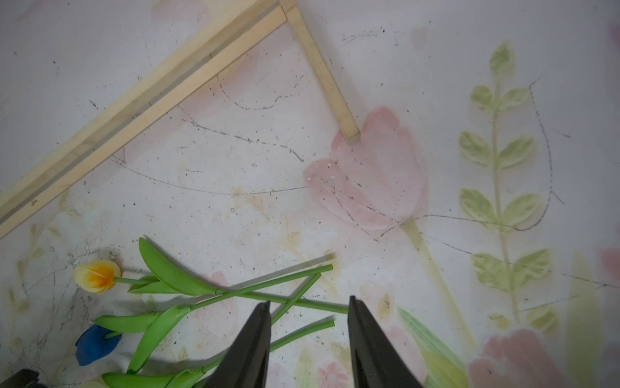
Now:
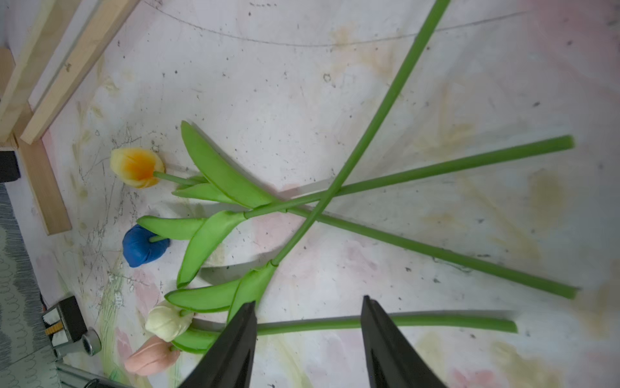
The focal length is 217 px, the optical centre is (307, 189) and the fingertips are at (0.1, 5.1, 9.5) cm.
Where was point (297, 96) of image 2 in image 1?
[217, 219]
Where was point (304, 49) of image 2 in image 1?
[219, 195]
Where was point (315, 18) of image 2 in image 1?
[223, 180]
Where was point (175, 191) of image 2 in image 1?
[130, 290]
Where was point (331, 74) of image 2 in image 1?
[234, 208]
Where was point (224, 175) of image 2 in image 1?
[171, 272]
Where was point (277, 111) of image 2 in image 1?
[206, 228]
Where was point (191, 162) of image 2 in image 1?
[144, 265]
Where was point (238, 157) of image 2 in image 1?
[181, 258]
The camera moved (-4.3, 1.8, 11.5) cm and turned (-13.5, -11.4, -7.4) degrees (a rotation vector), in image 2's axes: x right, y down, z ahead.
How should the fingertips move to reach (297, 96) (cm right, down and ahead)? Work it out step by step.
In image 1: (217, 219)
Lens distortion: small, but non-square pixels can throw off triangulation
Depth by eye ≈ 13.7 cm
Right of the camera ≈ -0.6 cm
Down from the camera ≈ -5.5 cm
From the fingertips = (right, down, depth) − fingertips = (-0.6, -5.5, 13.7) − (0.1, 5.1, 9.5) = (-0.7, -10.6, 4.2) cm
Is that point where the fingertips would close? no
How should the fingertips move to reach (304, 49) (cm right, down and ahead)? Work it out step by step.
In image 1: (219, 195)
Lens distortion: small, but non-square pixels can throw off triangulation
Depth by eye ≈ 13.0 cm
Right of the camera ≈ -0.1 cm
Down from the camera ≈ -7.8 cm
From the fingertips = (right, down, depth) − fingertips = (-0.1, -7.8, 13.0) − (0.1, 5.1, 9.5) = (-0.2, -12.9, 3.5) cm
Is that point where the fingertips would close? no
